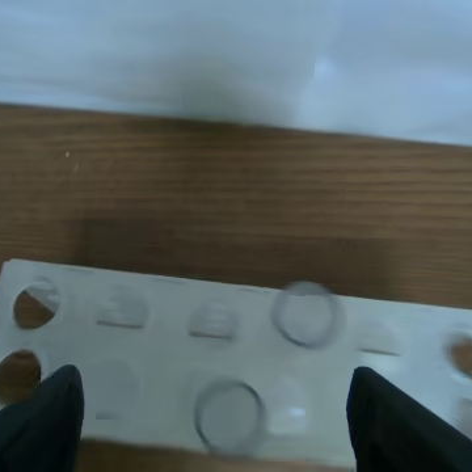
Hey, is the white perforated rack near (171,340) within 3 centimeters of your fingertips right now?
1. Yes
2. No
2

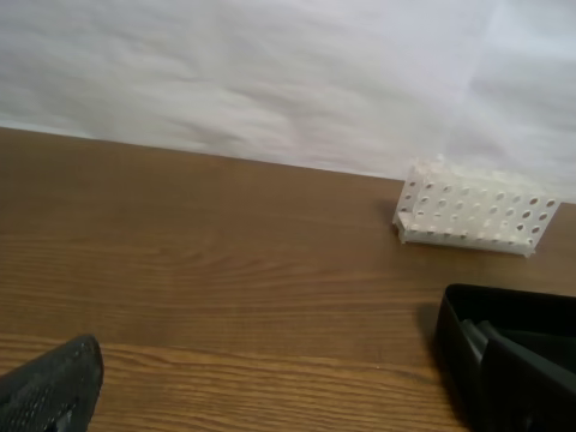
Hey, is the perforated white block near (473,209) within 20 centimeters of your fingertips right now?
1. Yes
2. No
2

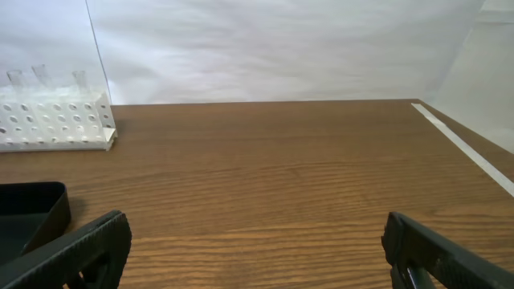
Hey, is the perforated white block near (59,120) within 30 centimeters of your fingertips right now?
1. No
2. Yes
1

